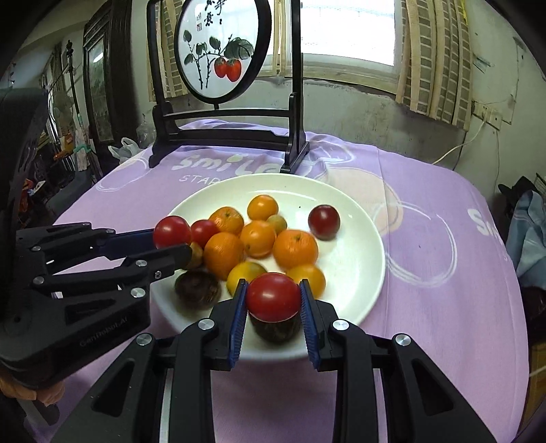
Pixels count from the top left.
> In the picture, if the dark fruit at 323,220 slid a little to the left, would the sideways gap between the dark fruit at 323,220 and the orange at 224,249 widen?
no
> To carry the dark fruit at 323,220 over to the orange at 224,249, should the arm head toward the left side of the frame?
yes
